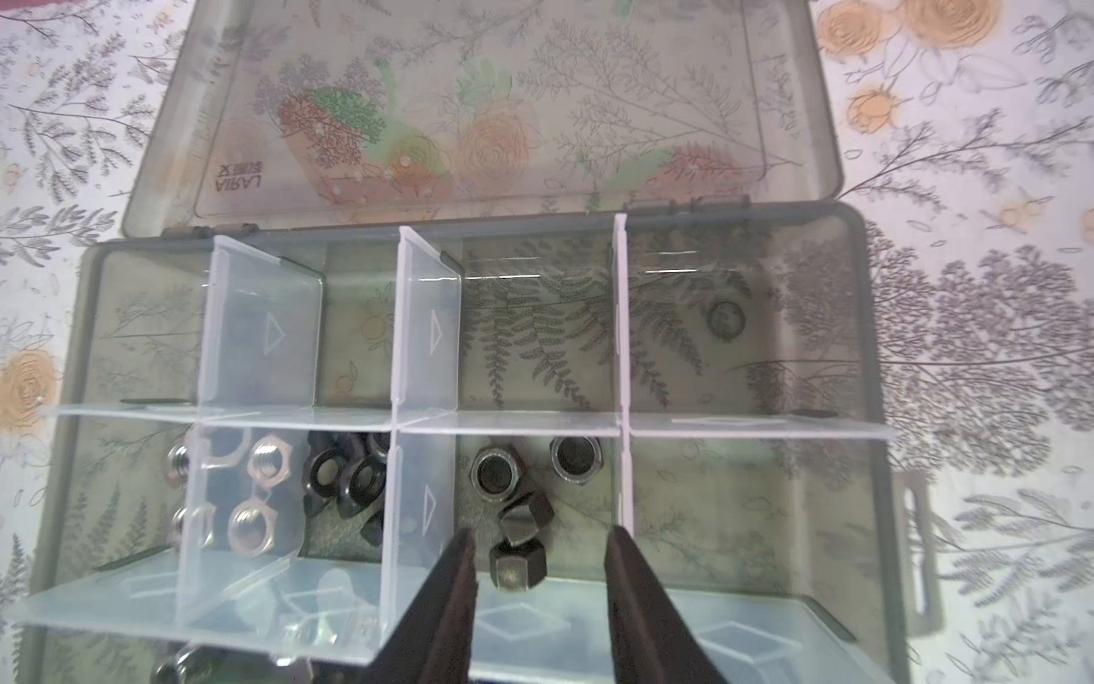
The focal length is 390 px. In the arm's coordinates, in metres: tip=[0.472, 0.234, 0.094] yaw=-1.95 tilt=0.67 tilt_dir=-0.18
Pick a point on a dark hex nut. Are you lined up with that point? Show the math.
Dark hex nut: pixel (517, 566)
Spot straight below the gripper: (562, 489)
Error right in the image ≈ -0.016 m
Error up in the image ≈ -0.024 m
Image right, in the arm's axes = (cos(yaw), sin(yaw)) = (cos(-1.95), sin(-1.95)) = (-0.370, -0.929)
Image up, in the arm's axes = (-sin(yaw), cos(yaw)) = (0.929, -0.370)
Move = error right * image right + error up * image up = -0.016 * (-0.370, -0.929) + (-0.024) * (0.929, -0.370) = (-0.016, 0.024) m
New position = tip + move = (0.472, 0.234) + (-0.016, 0.024) = (0.456, 0.258) m
Distance to move = sqrt((-0.016)^2 + 0.024^2) = 0.029 m
Lined up (within 0.02 m)? 0.029 >= 0.02, so no
